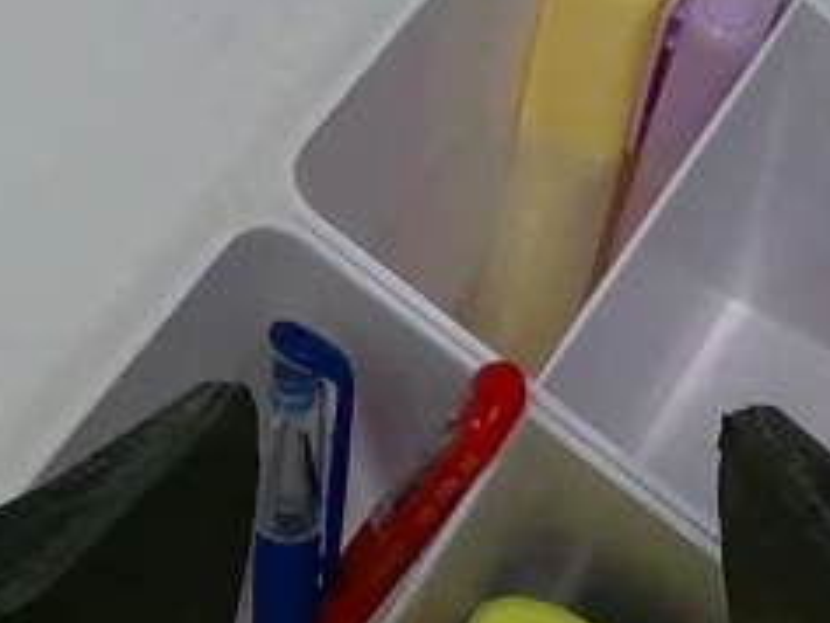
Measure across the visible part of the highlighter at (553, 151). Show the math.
True span: about 2.2 cm
Opposite edges: (517, 142), (619, 169)
Span in pixels = sqrt((619 - 517)^2 + (169 - 142)^2) = 106 px
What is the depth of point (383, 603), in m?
0.22
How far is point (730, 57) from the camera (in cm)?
24.2
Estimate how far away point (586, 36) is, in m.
0.26
